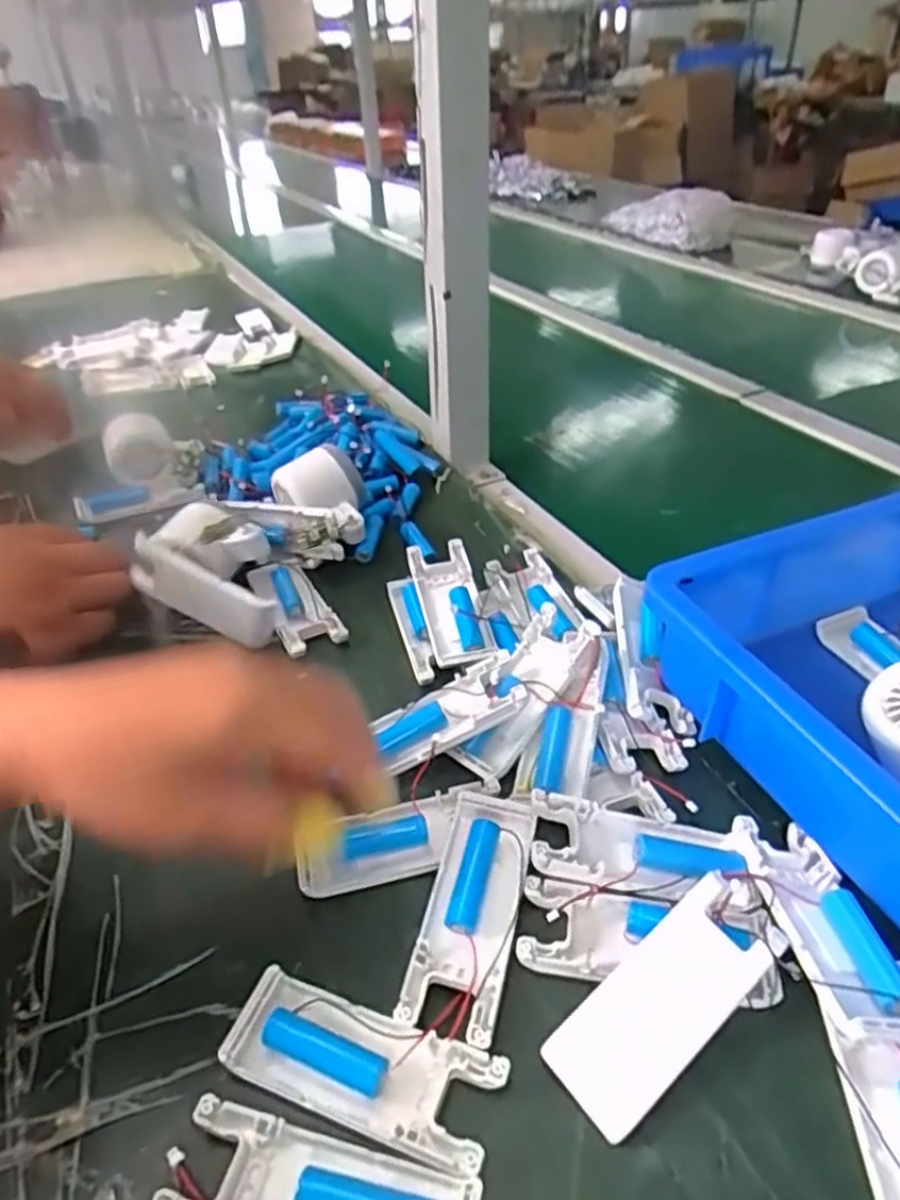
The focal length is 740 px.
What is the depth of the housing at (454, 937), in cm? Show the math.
Edge pixels: (532, 810), (464, 1040)
Physical span ~ 10.5 cm
Span in the image = sqrt((532 - 464)**2 + (1040 - 810)**2) = 240 px
Depth = focal length * physical span / span in the image = 740 * 10.5 / 240 = 32.4 cm
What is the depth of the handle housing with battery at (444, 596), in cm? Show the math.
Edge pixels: (415, 546), (450, 668)
Physical span ~ 8.2 cm
Span in the image = sqrt((450 - 415)**2 + (668 - 546)**2) = 127 px
Depth = focal length * physical span / span in the image = 740 * 8.2 / 127 = 47.8 cm
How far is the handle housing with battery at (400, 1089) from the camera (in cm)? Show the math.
Edge pixels: (217, 1051), (485, 1156)
Physical span ~ 11.0 cm
Span in the image = sqrt((485 - 217)**2 + (1156 - 1051)**2) = 288 px
Depth = focal length * physical span / span in the image = 740 * 11.0 / 288 = 28.3 cm
